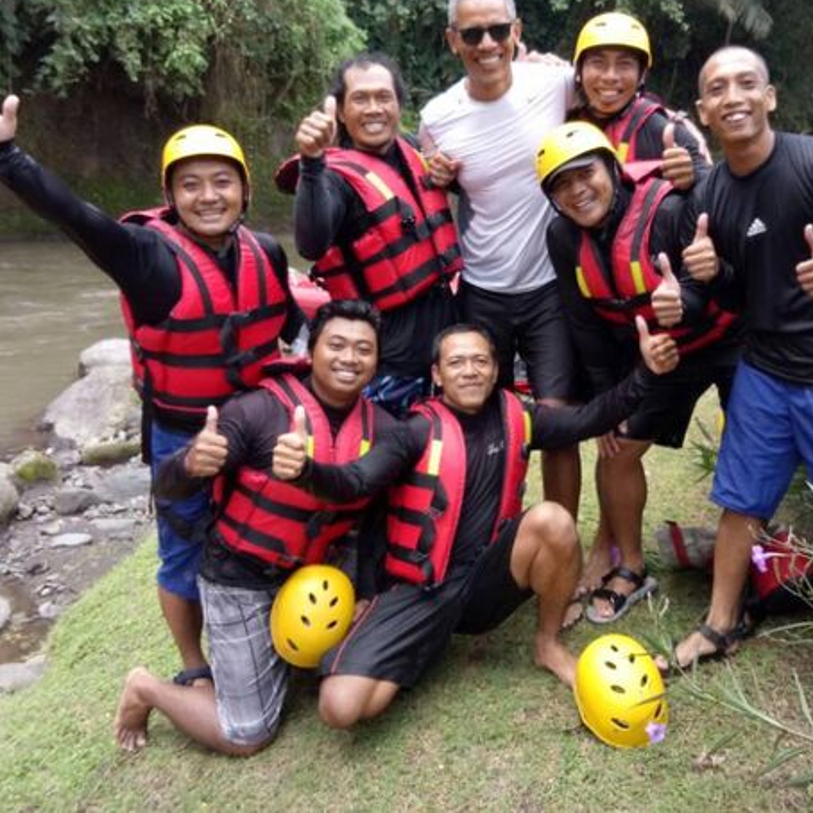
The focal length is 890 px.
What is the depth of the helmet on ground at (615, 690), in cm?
276.0
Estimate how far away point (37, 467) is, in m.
6.508
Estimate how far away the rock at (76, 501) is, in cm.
621.1
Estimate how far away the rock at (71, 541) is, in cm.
578.9
